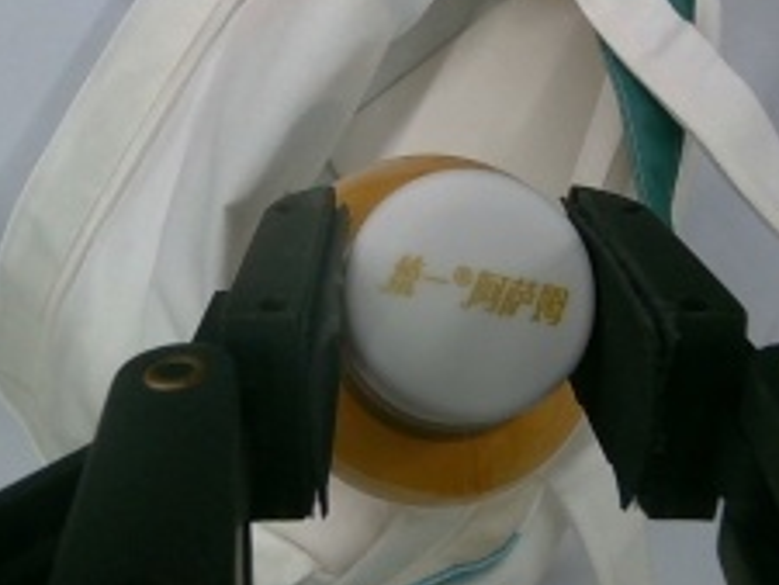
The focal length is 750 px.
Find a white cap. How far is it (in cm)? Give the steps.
Position in the image: (469, 285)
Edges: (470, 171), (470, 427)
Size in the image = 427 - 171 = 256 px
True size ≈ 3.1 cm
Depth = focal length × true size / size in the image = 750 × 3.1 / 256 = 9.1 cm
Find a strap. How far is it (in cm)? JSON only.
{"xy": [673, 60], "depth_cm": 23.2}
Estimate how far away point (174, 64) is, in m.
0.300
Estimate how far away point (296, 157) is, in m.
0.240
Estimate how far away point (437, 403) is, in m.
0.088
